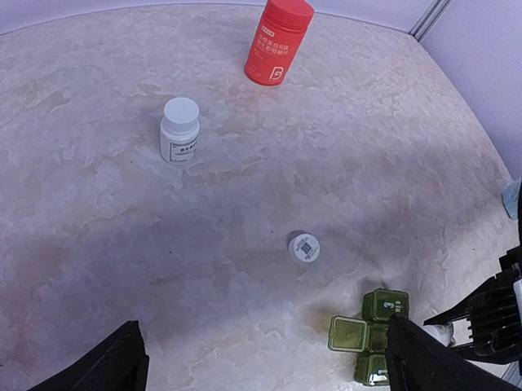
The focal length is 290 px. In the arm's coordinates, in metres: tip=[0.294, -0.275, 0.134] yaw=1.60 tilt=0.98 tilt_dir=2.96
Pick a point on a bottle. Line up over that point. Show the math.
Bottle: pixel (285, 19)
Spot straight below the gripper: (216, 337)
Gap right in the image ≈ 0.036 m
Gap up in the image ≈ 0.276 m
Image right, in the arm's axes = (cos(yaw), sin(yaw)) = (cos(1.60), sin(1.60)) = (-0.029, 1.000)
Image up, in the arm's axes = (-sin(yaw), cos(yaw)) = (-1.000, -0.029)
Move = gap right * image right + gap up * image up = 0.036 * (-0.029, 1.000) + 0.276 * (-1.000, -0.029) = (-0.277, 0.028) m
Goal = tip + move = (0.294, -0.275) + (-0.277, 0.028) = (0.017, -0.247) m
Length of the move = sqrt((-0.277)^2 + 0.028^2) = 0.278 m
Lined up already (within 0.02 m)? 0.278 >= 0.02, so no
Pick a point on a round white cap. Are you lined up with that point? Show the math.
Round white cap: pixel (180, 110)
Spot straight below the gripper: (216, 337)
Gap right in the image ≈ -0.045 m
Gap up in the image ≈ 0.159 m
Image right, in the arm's axes = (cos(yaw), sin(yaw)) = (cos(1.60), sin(1.60)) = (-0.029, 1.000)
Image up, in the arm's axes = (-sin(yaw), cos(yaw)) = (-1.000, -0.029)
Move = gap right * image right + gap up * image up = -0.045 * (-0.029, 1.000) + 0.159 * (-1.000, -0.029) = (-0.158, -0.050) m
Goal = tip + move = (0.294, -0.275) + (-0.158, -0.050) = (0.136, -0.325) m
Length of the move = sqrt((-0.158)^2 + (-0.050)^2) = 0.166 m
Lined up (within 0.02 m)? 0.166 >= 0.02, so no
